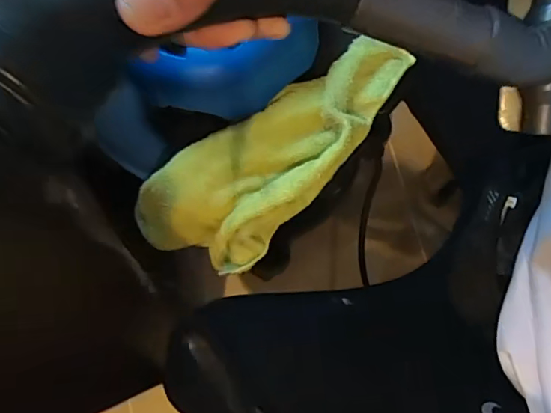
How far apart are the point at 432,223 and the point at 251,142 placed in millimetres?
437

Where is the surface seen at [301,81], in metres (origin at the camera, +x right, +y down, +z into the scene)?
(0.024, -0.115, 0.455)

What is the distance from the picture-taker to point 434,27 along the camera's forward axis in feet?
0.944

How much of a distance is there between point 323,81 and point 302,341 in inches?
9.69

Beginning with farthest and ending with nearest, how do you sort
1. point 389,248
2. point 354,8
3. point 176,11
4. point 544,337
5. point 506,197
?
point 389,248
point 506,197
point 544,337
point 354,8
point 176,11

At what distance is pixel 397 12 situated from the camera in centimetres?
27.7

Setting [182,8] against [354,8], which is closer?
[182,8]

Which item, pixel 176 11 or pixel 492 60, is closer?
pixel 176 11

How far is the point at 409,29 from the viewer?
0.285 meters

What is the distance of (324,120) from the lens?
1.453ft

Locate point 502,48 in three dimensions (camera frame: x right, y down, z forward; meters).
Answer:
(0.141, -0.099, 0.298)

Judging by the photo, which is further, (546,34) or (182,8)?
(546,34)

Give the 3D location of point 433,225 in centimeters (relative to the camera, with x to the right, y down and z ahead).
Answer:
(25.3, 3.0, 77.2)

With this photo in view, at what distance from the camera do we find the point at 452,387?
445 mm

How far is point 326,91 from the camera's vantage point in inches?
16.86

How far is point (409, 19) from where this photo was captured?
11.11 inches

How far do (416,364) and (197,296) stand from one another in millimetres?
407

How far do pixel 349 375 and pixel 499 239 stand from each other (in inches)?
7.36

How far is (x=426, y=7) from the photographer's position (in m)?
0.286

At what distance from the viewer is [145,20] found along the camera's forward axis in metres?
0.189

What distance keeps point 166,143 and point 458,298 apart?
12.38 inches

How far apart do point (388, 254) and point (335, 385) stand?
37.2 centimetres

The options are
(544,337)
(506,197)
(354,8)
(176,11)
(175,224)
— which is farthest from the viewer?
(175,224)
